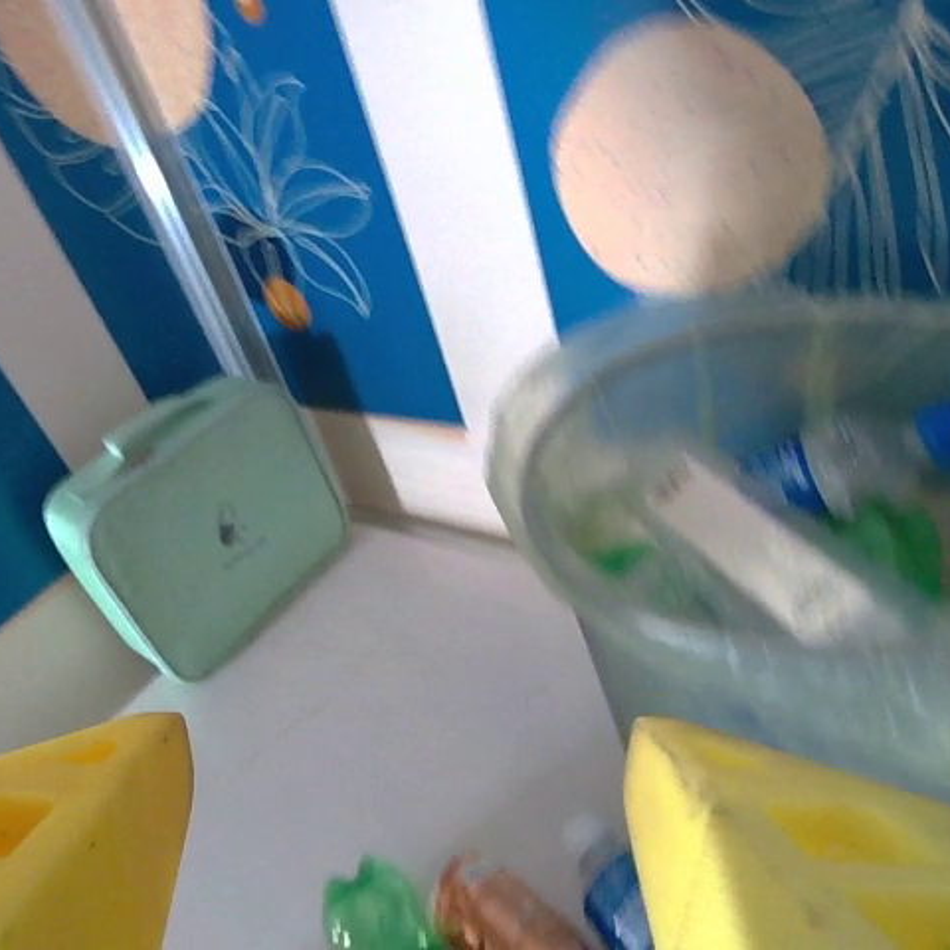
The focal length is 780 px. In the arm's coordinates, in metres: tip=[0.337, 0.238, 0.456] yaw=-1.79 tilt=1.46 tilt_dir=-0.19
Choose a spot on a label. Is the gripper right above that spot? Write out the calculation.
Label: pixel (782, 466)
Going straight down, the gripper lands: below the picture
Offset right in the picture ≈ 0.159 m
Offset up in the picture ≈ 0.315 m
Picture right, in the arm's axes = (cos(yaw), sin(yaw)) = (cos(-1.79), sin(-1.79)) = (-0.217, -0.976)
Picture up, in the arm's axes = (-sin(yaw), cos(yaw)) = (0.976, -0.217)
Move = offset right × picture right + offset up × picture up = 0.159 × (-0.217, -0.976) + 0.315 × (0.976, -0.217) = (0.273, -0.224) m
New position = tip + move = (0.337, 0.238) + (0.273, -0.224) = (0.610, 0.014) m
Length of the move = √(0.273² + (-0.224)²) = 0.353 m
Lined up (within 0.02 m)? 0.353 ≥ 0.02, so no
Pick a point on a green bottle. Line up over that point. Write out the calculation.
Green bottle: pixel (373, 911)
Going straight down, the gripper lands: below the picture
Offset right in the picture ≈ -0.126 m
Offset up in the picture ≈ 0.177 m
Picture right, in the arm's axes = (cos(yaw), sin(yaw)) = (cos(-1.79), sin(-1.79)) = (-0.217, -0.976)
Picture up, in the arm's axes = (-sin(yaw), cos(yaw)) = (0.976, -0.217)
Move = offset right × picture right + offset up × picture up = -0.126 × (-0.217, -0.976) + 0.177 × (0.976, -0.217) = (0.200, 0.085) m
New position = tip + move = (0.337, 0.238) + (0.200, 0.085) = (0.537, 0.323) m
Length of the move = √(0.200² + 0.085²) = 0.217 m
Lined up before moving (within 0.02 m)? 0.217 ≥ 0.02, so no
